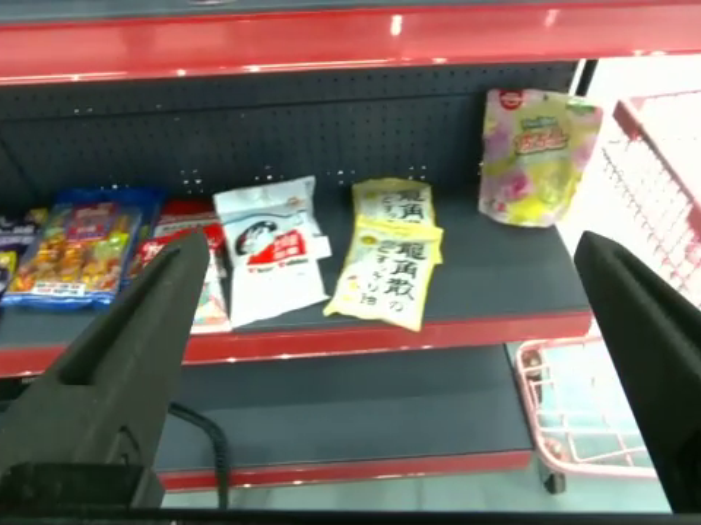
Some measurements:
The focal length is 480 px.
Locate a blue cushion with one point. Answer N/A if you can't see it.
N/A
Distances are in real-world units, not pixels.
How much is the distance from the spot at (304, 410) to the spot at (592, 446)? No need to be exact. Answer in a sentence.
The straight-line distance between the spot at (304, 410) and the spot at (592, 446) is 60 centimeters.
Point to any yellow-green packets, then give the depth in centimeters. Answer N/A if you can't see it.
(390, 263), 70 centimeters
